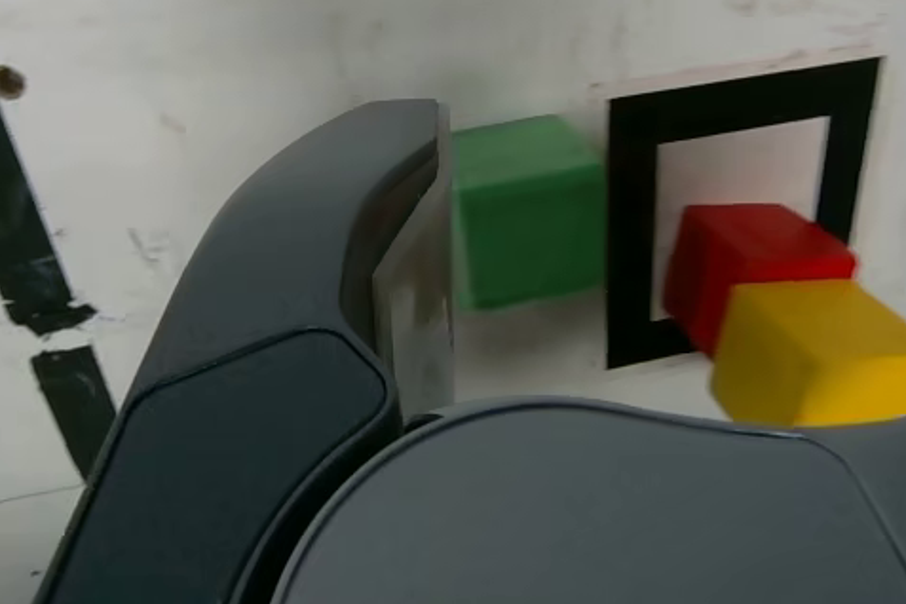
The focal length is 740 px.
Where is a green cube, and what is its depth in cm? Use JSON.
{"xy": [525, 209], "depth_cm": 19.6}
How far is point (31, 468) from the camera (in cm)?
24.8
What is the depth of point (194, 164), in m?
0.216
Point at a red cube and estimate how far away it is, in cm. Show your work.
Location: (755, 261)
Edge pixels: (664, 300), (809, 220)
Span in the image = √((809 - 664)² + (300 - 220)²) = 166 px
Physical span ≈ 5.4 cm
Depth = focal length · physical span / span in the image = 740 · 5.4 / 166 = 24.1 cm
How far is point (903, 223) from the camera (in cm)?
27.4
